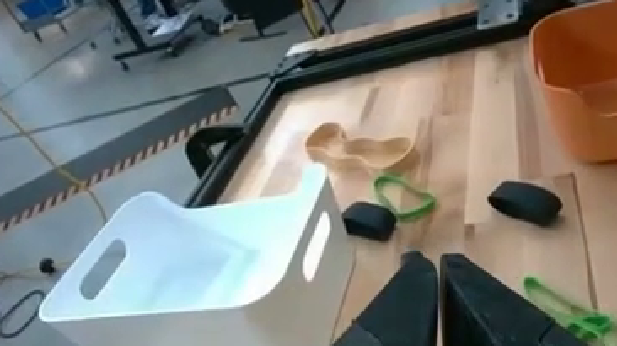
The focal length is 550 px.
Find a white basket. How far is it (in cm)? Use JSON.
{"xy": [198, 326], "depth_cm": 32.9}
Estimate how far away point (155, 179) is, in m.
2.66
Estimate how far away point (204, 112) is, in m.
3.14
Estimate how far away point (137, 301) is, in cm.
44.5
